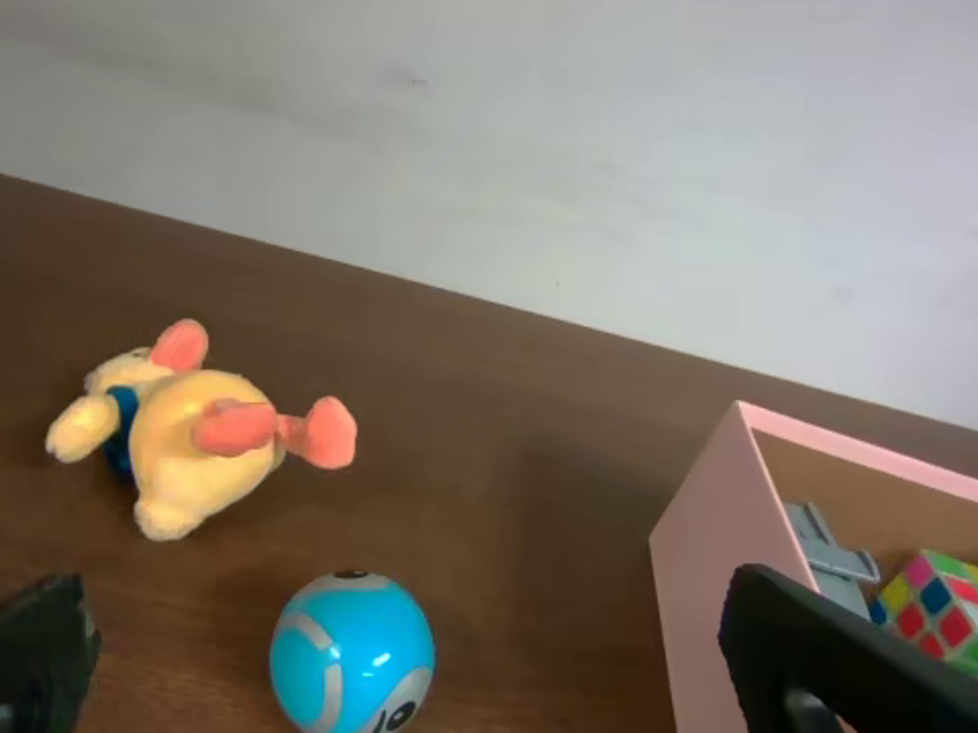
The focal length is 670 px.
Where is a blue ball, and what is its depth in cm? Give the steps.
Position in the image: (352, 640)
Edge pixels: (270, 653), (433, 653)
Size in pixels = 433 - 270 = 163 px
True size ≈ 5.6 cm
Depth = focal length * true size / size in pixels = 670 * 5.6 / 163 = 23.0 cm
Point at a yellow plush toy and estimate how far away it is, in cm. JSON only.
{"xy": [188, 427], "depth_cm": 27.7}
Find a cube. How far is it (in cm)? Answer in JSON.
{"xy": [968, 613], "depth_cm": 31.0}
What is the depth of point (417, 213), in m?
0.587
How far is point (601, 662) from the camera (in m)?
0.304
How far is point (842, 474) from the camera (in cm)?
33.8
